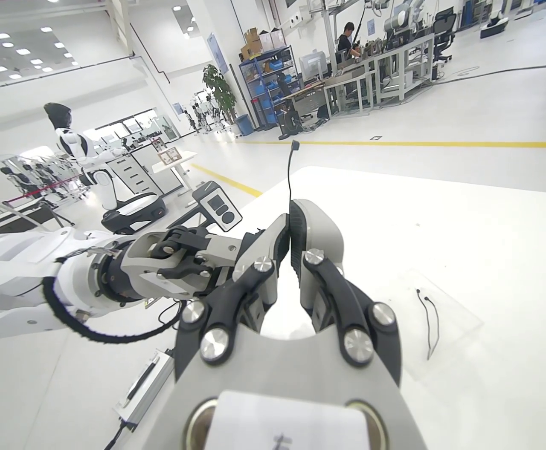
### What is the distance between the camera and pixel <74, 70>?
4.659 metres

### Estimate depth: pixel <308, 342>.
0.062 metres

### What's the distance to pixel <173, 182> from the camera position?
3.332 metres

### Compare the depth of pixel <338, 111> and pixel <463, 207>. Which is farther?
pixel <338, 111>

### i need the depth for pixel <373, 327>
0.064 metres

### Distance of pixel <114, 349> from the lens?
1.195 metres

